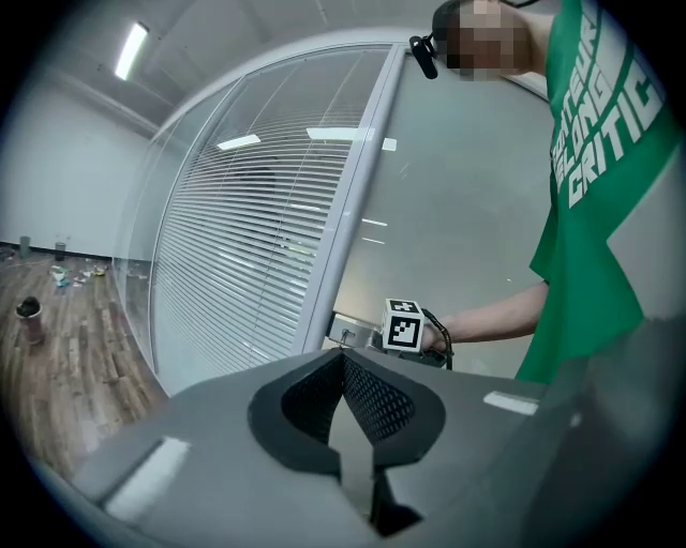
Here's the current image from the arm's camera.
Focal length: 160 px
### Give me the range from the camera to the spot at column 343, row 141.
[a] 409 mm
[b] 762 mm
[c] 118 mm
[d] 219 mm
a

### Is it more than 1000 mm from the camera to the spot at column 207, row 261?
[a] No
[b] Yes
a

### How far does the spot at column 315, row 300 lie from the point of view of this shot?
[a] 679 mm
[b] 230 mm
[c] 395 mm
c

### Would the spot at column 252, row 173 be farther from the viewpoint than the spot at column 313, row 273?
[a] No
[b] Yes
b

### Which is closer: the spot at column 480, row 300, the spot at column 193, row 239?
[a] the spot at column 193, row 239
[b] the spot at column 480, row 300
b

